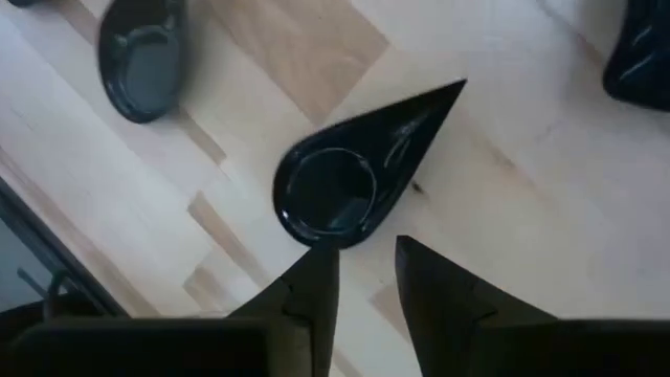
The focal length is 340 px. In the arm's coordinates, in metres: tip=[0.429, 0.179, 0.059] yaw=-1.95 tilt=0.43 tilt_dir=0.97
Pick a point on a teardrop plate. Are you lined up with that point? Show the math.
Teardrop plate: at (351, 173)
Going straight down, the gripper lands at: (402, 207)
Gap right in the image ~ -0.018 m
Gap up in the image ~ 0.016 m
Image right, in the arm's axes = (cos(yaw), sin(yaw)) = (cos(-1.95), sin(-1.95)) = (-0.370, -0.929)
Image up, in the arm's axes = (-sin(yaw), cos(yaw)) = (0.929, -0.370)
Move = gap right * image right + gap up * image up = -0.018 * (-0.370, -0.929) + 0.016 * (0.929, -0.370) = (0.022, 0.011) m
Target = tip + move = (0.429, 0.179) + (0.022, 0.011) = (0.451, 0.190) m
Distance to move = sqrt(0.022**2 + 0.011**2) = 0.025 m
Lined up (within 0.02 m)? 0.025 >= 0.02, so no
